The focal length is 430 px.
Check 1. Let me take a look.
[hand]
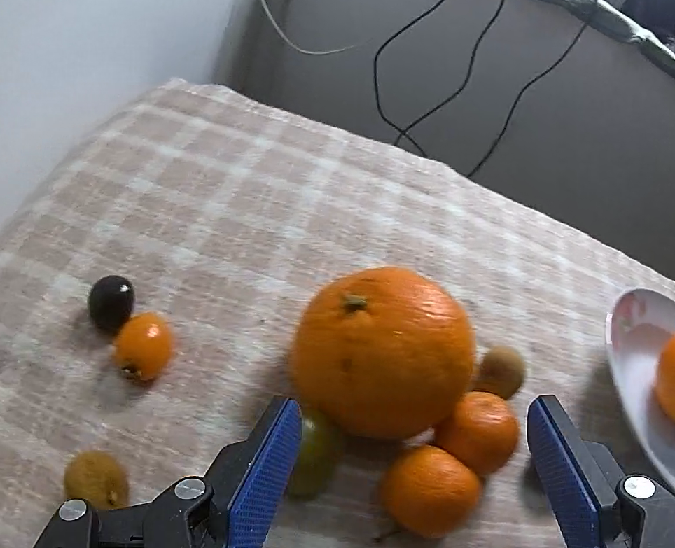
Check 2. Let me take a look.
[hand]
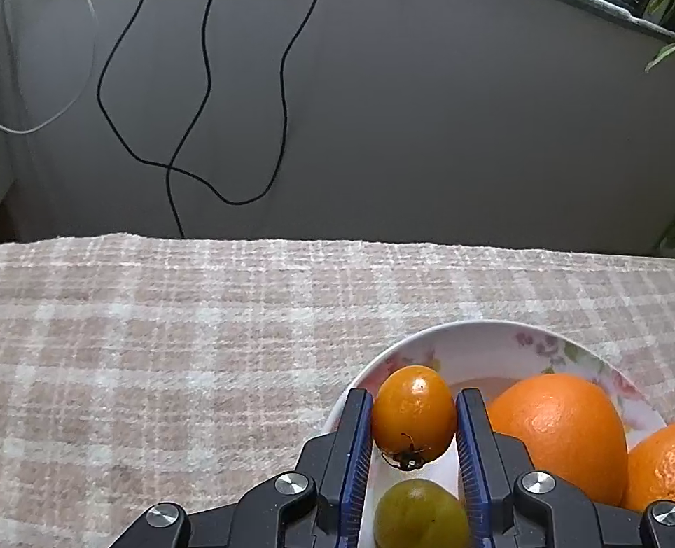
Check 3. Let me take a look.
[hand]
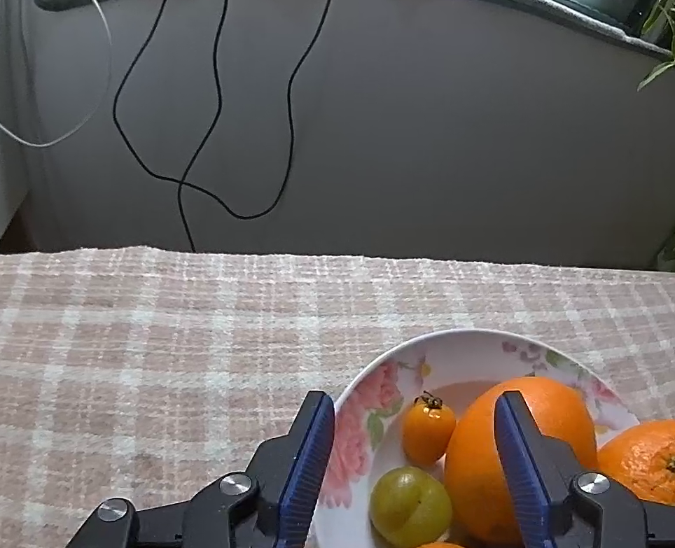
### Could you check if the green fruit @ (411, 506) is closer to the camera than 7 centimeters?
Nope

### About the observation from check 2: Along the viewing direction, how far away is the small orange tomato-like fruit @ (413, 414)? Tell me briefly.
About 10.4 centimeters.

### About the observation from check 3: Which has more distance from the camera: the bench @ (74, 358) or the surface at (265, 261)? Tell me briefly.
the surface at (265, 261)

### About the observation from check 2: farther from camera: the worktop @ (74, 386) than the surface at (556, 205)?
Nope

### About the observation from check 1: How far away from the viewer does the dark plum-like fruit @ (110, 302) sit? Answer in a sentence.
I'd say 16.6 centimeters.

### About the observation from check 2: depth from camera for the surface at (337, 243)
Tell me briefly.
About 26.8 centimeters.

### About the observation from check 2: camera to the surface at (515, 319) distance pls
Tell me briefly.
Around 24.3 centimeters.

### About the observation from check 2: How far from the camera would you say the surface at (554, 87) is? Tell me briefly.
Somewhere near 48.0 centimeters.

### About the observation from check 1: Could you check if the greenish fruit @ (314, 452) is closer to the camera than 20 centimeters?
Yep

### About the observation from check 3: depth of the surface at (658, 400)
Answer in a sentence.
I'd say 23.4 centimeters.

